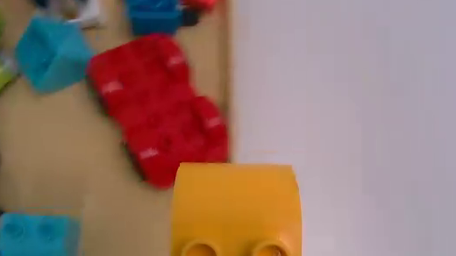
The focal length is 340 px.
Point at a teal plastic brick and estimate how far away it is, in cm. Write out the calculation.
Pixel: (53, 52)
Edge pixels: (39, 91), (64, 22)
Size in pixels = √((64 - 39)² + (91 - 22)²) = 73 px
Actual size ≈ 4.6 cm
Distance from the camera = focal length · actual size / size in pixels = 340 · 4.6 / 73 = 21.4 cm
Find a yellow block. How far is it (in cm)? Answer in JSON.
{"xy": [236, 238], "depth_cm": 8.5}
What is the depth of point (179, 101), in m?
0.21
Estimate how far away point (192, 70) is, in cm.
24.1
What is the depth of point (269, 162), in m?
0.23
